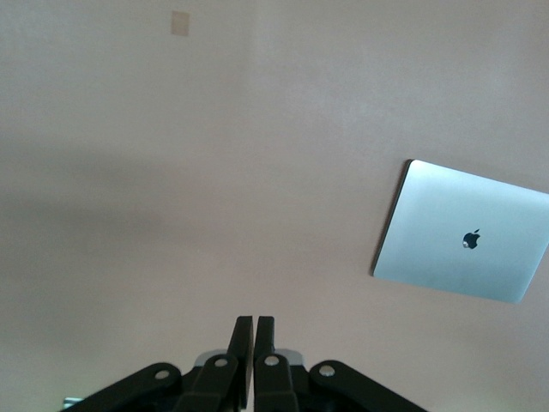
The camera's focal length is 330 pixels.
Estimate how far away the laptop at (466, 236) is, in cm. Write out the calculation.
Real span: about 20.9 cm
Opposite edges: (452, 291), (482, 177)
Apparent span = sqrt((482 - 452)^2 + (291 - 177)^2) = 118 px
Distance = focal length * real span / apparent span = 330 * 20.9 / 118 = 58.4 cm
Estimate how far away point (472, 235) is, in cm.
57.6
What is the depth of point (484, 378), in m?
0.669
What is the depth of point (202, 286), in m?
0.552
